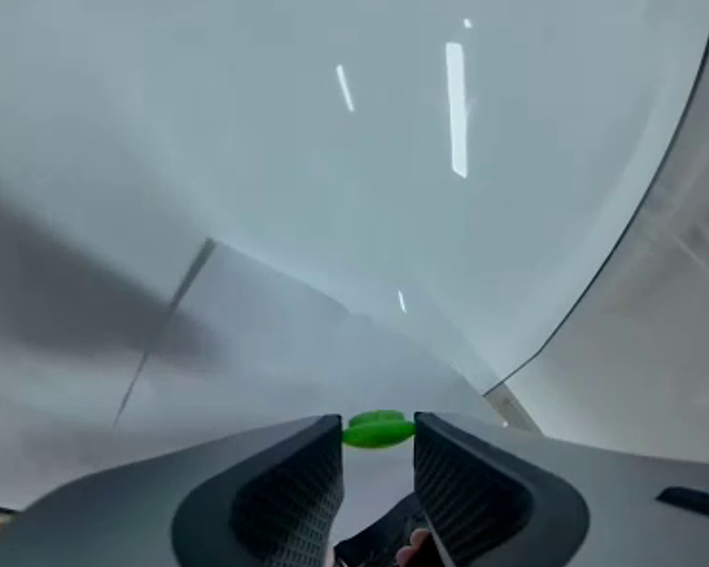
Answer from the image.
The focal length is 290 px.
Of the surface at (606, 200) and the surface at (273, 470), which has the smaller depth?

The surface at (273, 470) sits closer.

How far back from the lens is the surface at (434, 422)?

I'd say 10 centimeters.

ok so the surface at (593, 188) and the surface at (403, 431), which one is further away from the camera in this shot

Farther: the surface at (593, 188)

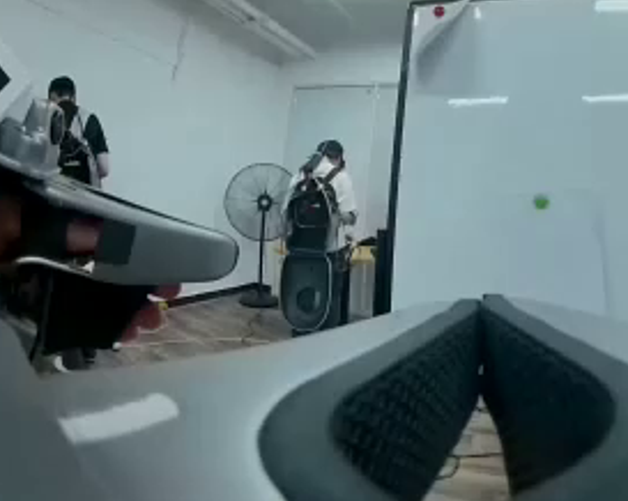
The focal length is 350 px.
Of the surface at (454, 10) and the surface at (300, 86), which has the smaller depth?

The surface at (454, 10) sits closer.

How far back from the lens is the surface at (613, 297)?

I'd say 49 centimeters.

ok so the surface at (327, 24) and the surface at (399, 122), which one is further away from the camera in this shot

Farther: the surface at (327, 24)

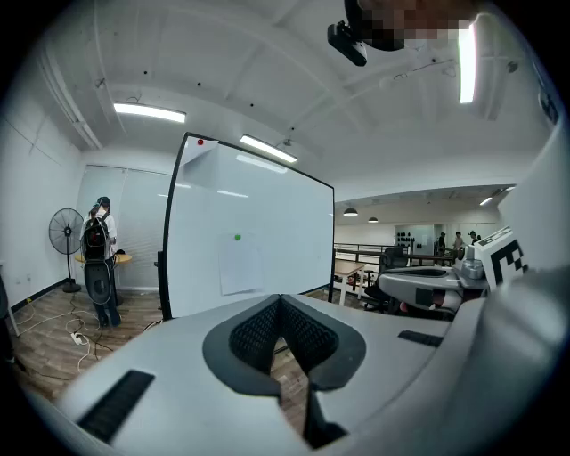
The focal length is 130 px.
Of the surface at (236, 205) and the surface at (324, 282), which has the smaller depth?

The surface at (236, 205) sits closer.

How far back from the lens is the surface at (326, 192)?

I'd say 107 centimeters.

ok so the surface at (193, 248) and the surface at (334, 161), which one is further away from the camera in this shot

Farther: the surface at (334, 161)

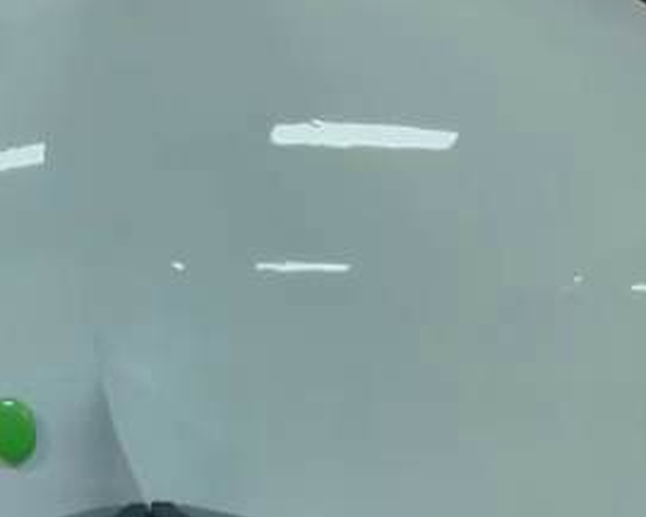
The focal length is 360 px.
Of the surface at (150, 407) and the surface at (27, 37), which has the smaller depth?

The surface at (150, 407) sits closer.

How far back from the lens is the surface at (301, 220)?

I'd say 18 centimeters.

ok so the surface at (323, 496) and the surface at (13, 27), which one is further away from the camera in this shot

Farther: the surface at (13, 27)

